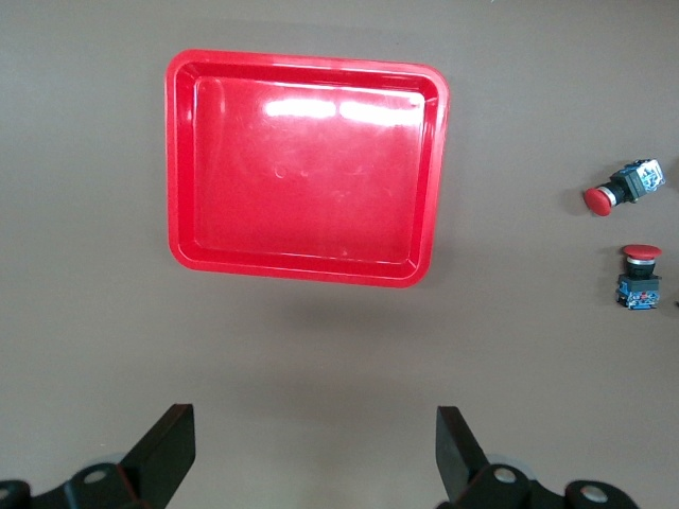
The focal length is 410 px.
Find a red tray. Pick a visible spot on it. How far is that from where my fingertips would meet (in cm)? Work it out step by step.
Where the fingertips would meet: pixel (316, 414), depth ~ 16.4 cm
Red tray: pixel (305, 158), depth ~ 51.5 cm
Ahead = object depth - fingertip depth = 51.5 - 16.4 = 35.1 cm
Right of the fingertips ~ -3.7 cm
Down from the fingertips ~ -18.8 cm
Straight-line distance = sqrt(ahead**2 + right**2 + down**2) = sqrt(35.1**2 + (-3.7)**2 + (-18.8)**2) = 40.0 cm
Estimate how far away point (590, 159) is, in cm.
50.0
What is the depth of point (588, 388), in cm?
56.7
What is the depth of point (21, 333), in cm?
59.1
